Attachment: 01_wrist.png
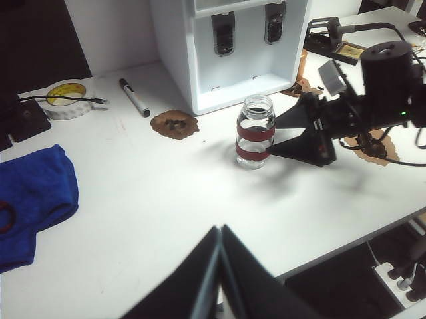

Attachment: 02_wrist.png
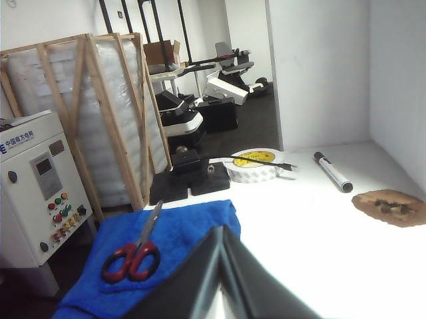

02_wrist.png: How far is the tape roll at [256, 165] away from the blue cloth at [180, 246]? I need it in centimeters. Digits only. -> 24.6
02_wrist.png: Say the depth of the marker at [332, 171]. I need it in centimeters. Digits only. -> 52.1
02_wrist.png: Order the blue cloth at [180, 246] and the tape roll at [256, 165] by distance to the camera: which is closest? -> blue cloth
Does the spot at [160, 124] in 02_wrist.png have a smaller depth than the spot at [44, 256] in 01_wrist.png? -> No.
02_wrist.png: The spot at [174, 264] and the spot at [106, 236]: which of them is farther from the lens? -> spot at [106, 236]
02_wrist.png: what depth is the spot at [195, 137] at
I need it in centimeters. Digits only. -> 328.5
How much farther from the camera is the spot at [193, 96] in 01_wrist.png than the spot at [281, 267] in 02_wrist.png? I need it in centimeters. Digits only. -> 25.7
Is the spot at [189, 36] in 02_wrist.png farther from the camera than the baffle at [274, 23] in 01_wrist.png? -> Yes.
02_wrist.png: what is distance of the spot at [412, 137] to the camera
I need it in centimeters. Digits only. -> 44.1
